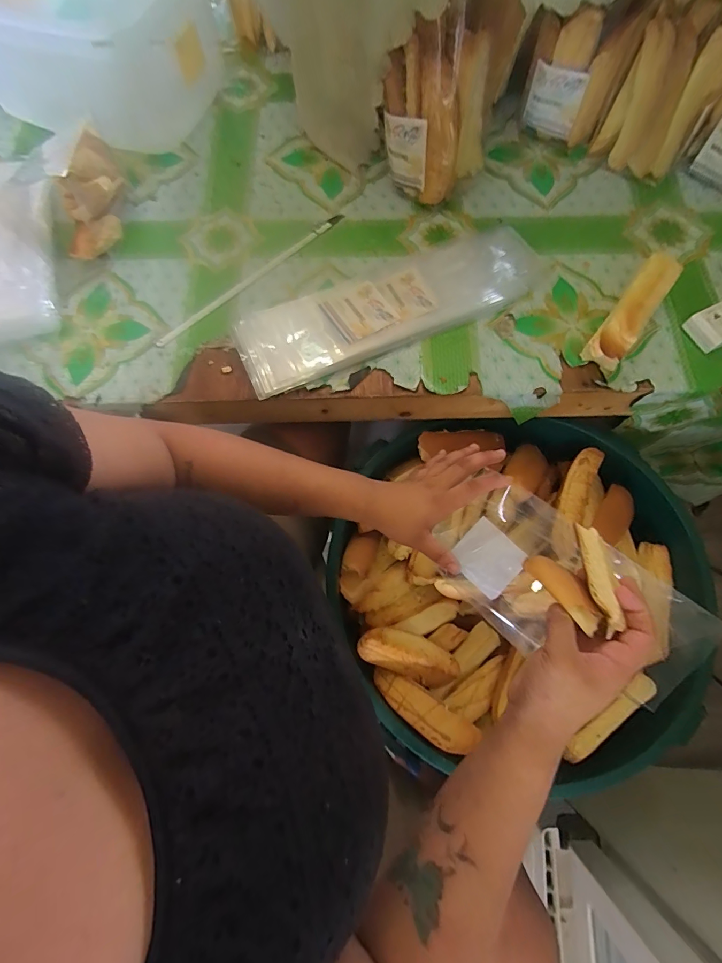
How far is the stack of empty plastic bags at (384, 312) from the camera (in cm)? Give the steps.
Edge pixels: (243, 364), (535, 255)
Physical span: about 37.4 cm
Span in pixels = sqrt((535 - 243)^2 + (364 - 255)^2) = 312 px
Focal length: about 400 px
Distance from the camera = focal length * physical span / span in pixels = 400 * 37.4 / 312 = 47.9 cm
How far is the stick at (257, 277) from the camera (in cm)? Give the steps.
Edge pixels: (156, 346), (342, 215)
Physical span: about 29.3 cm
Span in pixels = sqrt((342 - 156)^2 + (346 - 215)^2) = 228 px
Distance from the camera = focal length * physical span / span in pixels = 400 * 29.3 / 228 = 51.4 cm
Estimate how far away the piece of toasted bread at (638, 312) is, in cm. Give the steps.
Edge pixels: (674, 256), (597, 364)
Physical span: about 14.8 cm
Span in pixels = sqrt((674 - 597)^2 + (364 - 256)^2) = 133 px
Distance from the camera = focal length * physical span / span in pixels = 400 * 14.8 / 133 = 44.5 cm
